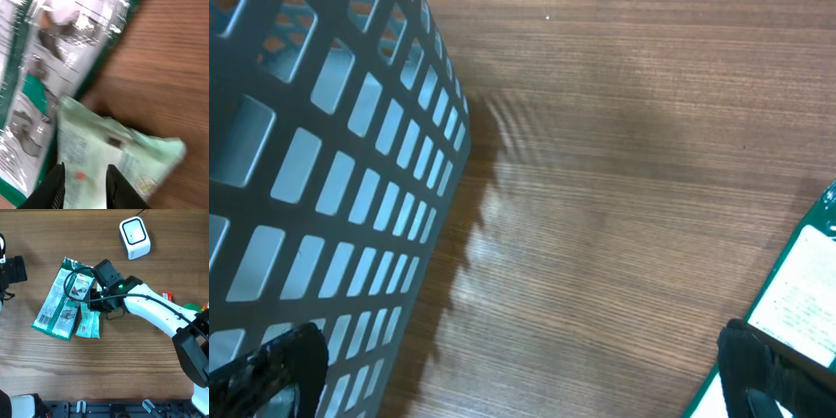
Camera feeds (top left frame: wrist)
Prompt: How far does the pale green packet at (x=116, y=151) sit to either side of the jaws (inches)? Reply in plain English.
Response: Centering the tool tip on the pale green packet at (x=116, y=151) calls for a sideways translation of 0.7 in to the right.

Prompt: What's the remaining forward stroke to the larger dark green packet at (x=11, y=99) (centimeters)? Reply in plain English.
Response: The approach depth from the fingertips to the larger dark green packet at (x=11, y=99) is about 8.7 cm.

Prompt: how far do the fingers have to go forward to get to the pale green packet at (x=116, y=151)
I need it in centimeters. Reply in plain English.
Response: The gripper's remaining advance to be level with the pale green packet at (x=116, y=151) is 1.6 cm.

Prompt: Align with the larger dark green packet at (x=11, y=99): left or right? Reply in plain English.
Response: In this image, the larger dark green packet at (x=11, y=99) sits on the gripper's left.

